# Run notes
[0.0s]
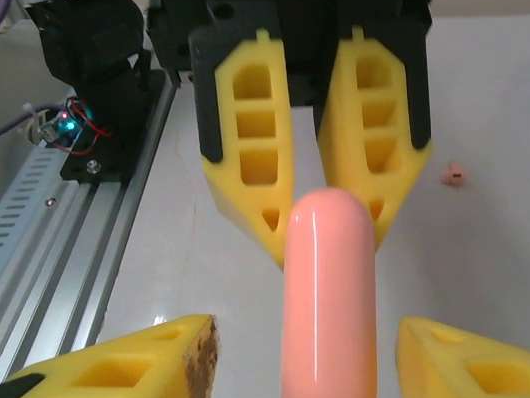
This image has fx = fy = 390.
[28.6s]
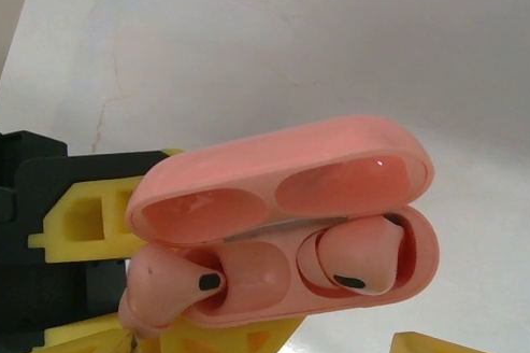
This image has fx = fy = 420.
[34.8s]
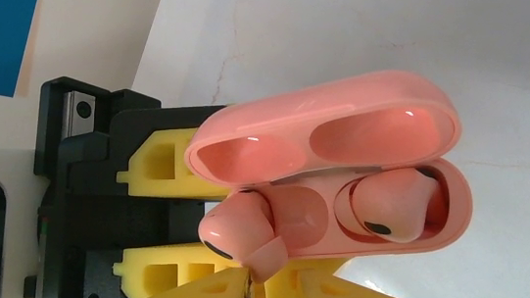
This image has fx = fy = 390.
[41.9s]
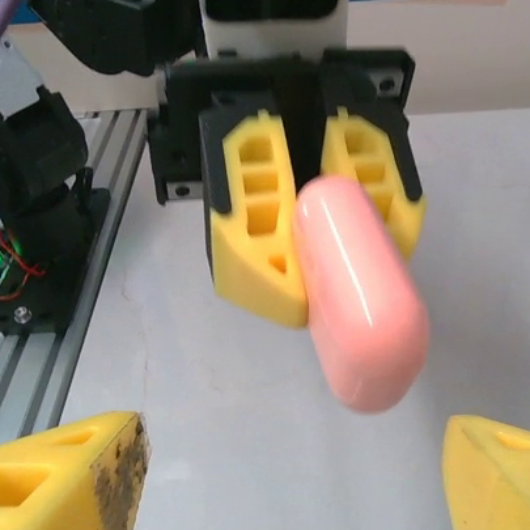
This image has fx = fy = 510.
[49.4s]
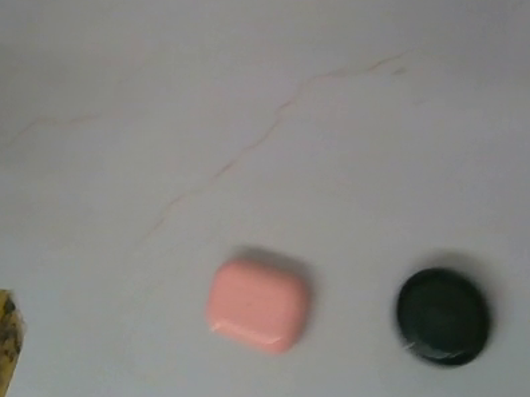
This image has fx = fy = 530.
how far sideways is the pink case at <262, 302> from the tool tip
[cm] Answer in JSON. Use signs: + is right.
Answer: {"right_cm": -0.8}
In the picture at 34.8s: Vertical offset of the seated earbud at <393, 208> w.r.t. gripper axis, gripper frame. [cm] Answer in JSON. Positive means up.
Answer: {"up_cm": 2.4}
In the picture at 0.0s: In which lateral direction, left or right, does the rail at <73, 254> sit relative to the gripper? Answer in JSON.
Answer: {"value": "left"}
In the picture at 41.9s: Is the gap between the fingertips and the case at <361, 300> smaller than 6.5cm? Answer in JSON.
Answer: {"value": true}
